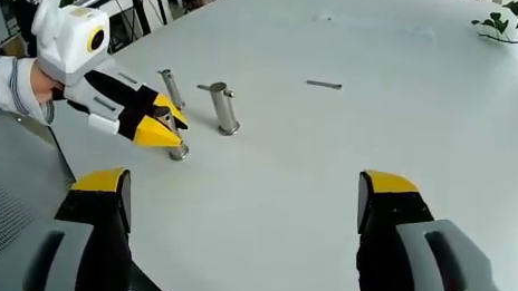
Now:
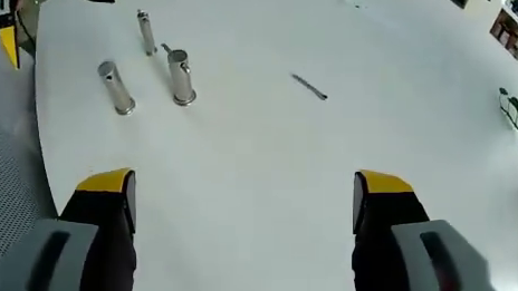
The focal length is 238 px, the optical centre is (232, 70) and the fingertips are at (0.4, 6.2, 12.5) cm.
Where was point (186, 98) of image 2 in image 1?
[232, 127]
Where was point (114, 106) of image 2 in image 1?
[168, 155]
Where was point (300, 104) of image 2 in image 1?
[324, 101]
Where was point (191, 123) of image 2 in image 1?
[245, 146]
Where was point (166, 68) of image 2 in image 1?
[206, 106]
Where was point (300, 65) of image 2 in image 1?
[309, 71]
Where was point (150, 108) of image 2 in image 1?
[203, 146]
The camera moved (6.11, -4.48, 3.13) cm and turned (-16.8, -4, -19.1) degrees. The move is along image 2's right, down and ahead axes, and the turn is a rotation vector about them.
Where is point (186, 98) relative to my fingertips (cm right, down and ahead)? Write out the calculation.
Match in image 1: (232, 127)
Lens distortion: small
Without the rotation = (232, 127) rotated by (16.8, 4, 19.1) degrees = (241, 57)
Shift in x = 241 - 186 = 55 px
Pixels from centre = 241 - 232 = 9 px
Depth = (focal length × move right - pixels from centre × move ahead) / shift = (238 × 6.11 - 9 × 3.13) / 55 = (1454.18 - 28.17) / 55 = 1426.01 / 55 = 25.9 cm
Right of the camera = (x - centre x) × depth / focal length = (186 - 232) × 25.9 / 238 = -5.0 cm
Down from the camera = (y - centre y) × depth / focal length = (98 - 70) × 25.9 / 238 = 3.0 cm
From the fingertips = (right, down, depth) - fingertips = (-5.0, 3.0, 25.9) - (0.4, 6.2, 12.5) = (-5.4, -3.2, 13.4) cm
If I closed now, would that point be between the fingertips? no
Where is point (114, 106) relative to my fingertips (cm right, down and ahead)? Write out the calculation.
Match in image 1: (168, 155)
Lens distortion: too large to triangulate
Depth by eye ≈ 25.0 cm
Right of the camera ≈ -13.7 cm
Down from the camera ≈ 4.2 cm
From the fingertips = (right, down, depth) - fingertips = (-13.7, 4.2, 25.0) - (0.4, 6.2, 12.5) = (-14.1, -2.0, 12.5) cm
If I closed now, would that point be between the fingertips? no
